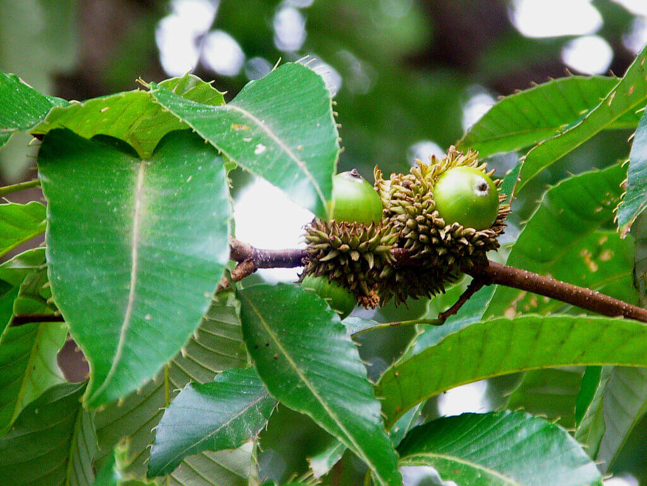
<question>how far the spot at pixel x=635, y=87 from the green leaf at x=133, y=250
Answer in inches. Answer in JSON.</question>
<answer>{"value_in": 7.9}</answer>
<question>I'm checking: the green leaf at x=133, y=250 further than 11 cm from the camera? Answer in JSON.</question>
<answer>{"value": true}</answer>
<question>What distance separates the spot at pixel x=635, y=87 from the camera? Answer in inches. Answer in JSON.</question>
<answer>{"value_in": 14.1}</answer>
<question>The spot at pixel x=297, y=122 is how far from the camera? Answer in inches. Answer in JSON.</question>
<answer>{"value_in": 10.8}</answer>
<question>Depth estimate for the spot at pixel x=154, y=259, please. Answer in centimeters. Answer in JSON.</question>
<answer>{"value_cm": 25.7}</answer>
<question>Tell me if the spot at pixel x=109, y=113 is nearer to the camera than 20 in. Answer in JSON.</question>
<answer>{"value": true}</answer>
